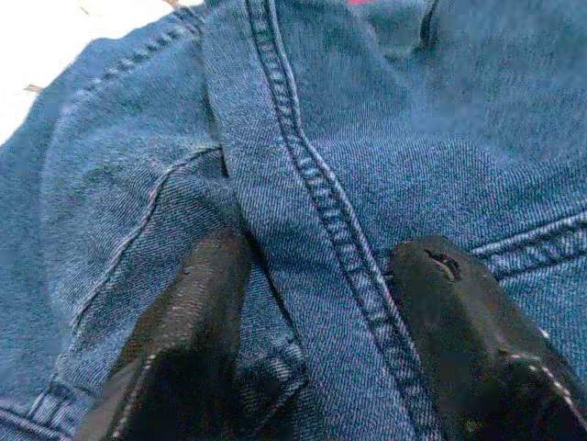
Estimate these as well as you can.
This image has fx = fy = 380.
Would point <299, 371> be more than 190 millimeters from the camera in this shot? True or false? false
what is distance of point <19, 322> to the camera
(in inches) 4.6
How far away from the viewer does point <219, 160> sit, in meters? 0.109
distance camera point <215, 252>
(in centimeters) 9.0
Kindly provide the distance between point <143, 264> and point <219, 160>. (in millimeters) 36
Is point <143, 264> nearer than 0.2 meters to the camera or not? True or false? true
